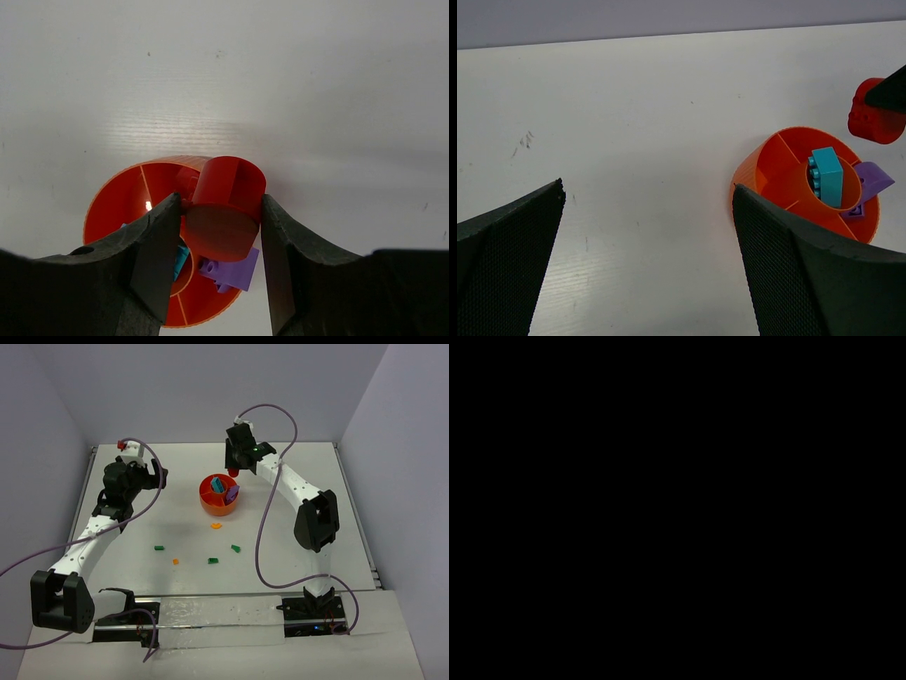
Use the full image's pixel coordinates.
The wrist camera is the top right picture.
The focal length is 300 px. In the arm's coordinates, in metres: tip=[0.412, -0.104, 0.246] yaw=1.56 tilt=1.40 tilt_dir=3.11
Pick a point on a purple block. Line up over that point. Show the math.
Purple block: pixel (874, 178)
Going straight down, the gripper lands at: (627, 265)
Offset right in the picture ≈ 0.249 m
Offset up in the picture ≈ 0.077 m
Picture right, in the arm's axes = (cos(yaw), sin(yaw)) = (cos(1.56), sin(1.56)) = (0.011, 1.000)
Picture up, in the arm's axes = (-sin(yaw), cos(yaw)) = (-1.000, 0.011)
Move = offset right × picture right + offset up × picture up = 0.249 × (0.011, 1.000) + 0.077 × (-1.000, 0.011) = (-0.074, 0.250) m
New position = tip + move = (0.412, -0.104) + (-0.074, 0.250) = (0.338, 0.146) m
Distance to move = √((-0.074)² + 0.250²) = 0.261 m
Lined up before moving (within 0.02 m)? 0.261 ≥ 0.02, so no
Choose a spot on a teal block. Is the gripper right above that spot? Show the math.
Teal block: pixel (829, 175)
Going straight down, the gripper lands at: (627, 265)
Offset right in the picture ≈ 0.175 m
Offset up in the picture ≈ 0.062 m
Picture right, in the arm's axes = (cos(yaw), sin(yaw)) = (cos(1.56), sin(1.56)) = (0.011, 1.000)
Picture up, in the arm's axes = (-sin(yaw), cos(yaw)) = (-1.000, 0.011)
Move = offset right × picture right + offset up × picture up = 0.175 × (0.011, 1.000) + 0.062 × (-1.000, 0.011) = (-0.060, 0.176) m
New position = tip + move = (0.412, -0.104) + (-0.060, 0.176) = (0.352, 0.072) m
Distance to move = √((-0.060)² + 0.176²) = 0.186 m
Lined up (within 0.02 m)? 0.186 ≥ 0.02, so no
